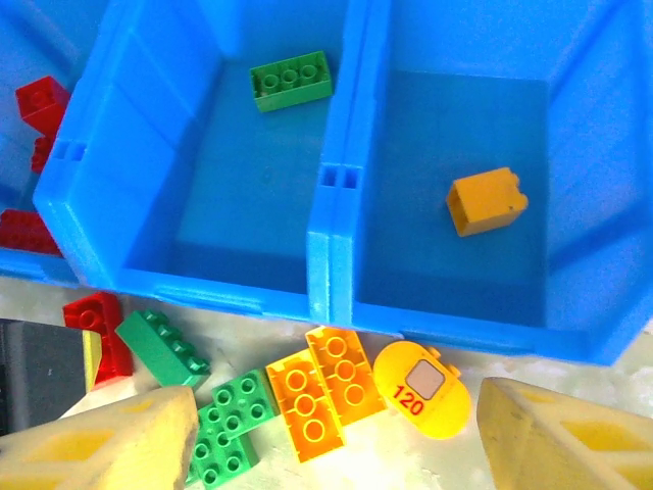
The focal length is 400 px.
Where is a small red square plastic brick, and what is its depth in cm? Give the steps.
Position in the image: (96, 311)
Endpoints: (87, 297), (111, 378)
Apparent size = √((111 − 87)² + (378 − 297)²) = 84 px
Actual size ≈ 6.2 cm
Distance from the camera = focal length × actual size ÷ apparent size = 400 × 6.2 ÷ 84 = 29.5 cm
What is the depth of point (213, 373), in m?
0.28
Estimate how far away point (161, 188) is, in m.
0.29
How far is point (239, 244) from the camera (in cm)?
31.0
